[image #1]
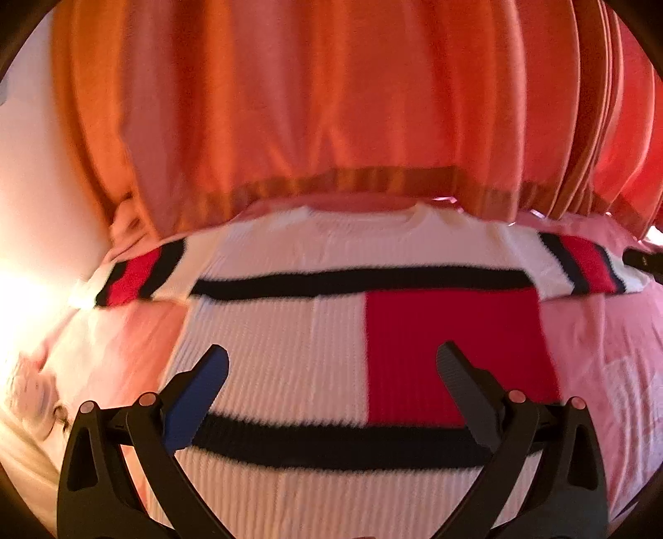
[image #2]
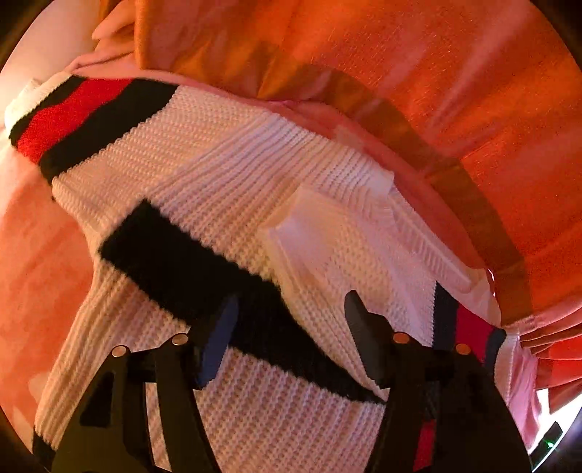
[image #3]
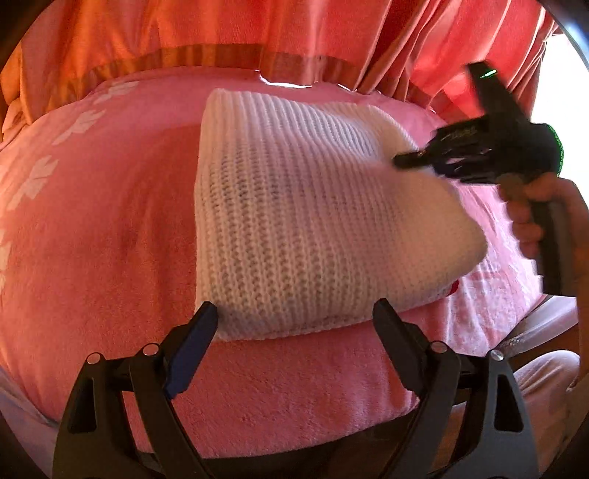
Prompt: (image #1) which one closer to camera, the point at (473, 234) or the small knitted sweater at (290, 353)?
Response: The small knitted sweater at (290, 353)

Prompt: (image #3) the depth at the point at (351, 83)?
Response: 18 in

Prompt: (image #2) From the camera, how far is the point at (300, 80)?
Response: 8 in

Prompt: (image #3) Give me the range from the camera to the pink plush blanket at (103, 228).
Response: 6 in

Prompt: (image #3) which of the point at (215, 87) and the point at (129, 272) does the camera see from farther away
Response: The point at (215, 87)

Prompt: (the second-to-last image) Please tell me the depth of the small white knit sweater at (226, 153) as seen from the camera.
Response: 6 in

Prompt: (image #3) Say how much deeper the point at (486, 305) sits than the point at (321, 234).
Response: 3 in

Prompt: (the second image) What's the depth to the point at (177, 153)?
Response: 5 in

